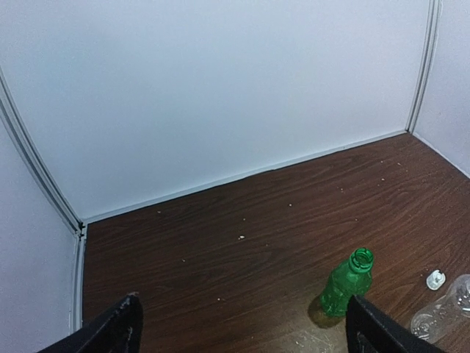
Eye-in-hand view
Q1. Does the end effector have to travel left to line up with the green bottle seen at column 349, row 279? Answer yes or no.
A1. no

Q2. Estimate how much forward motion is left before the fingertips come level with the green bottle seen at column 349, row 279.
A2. 143mm forward.

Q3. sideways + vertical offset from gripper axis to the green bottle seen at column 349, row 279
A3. 136mm right, 140mm down.

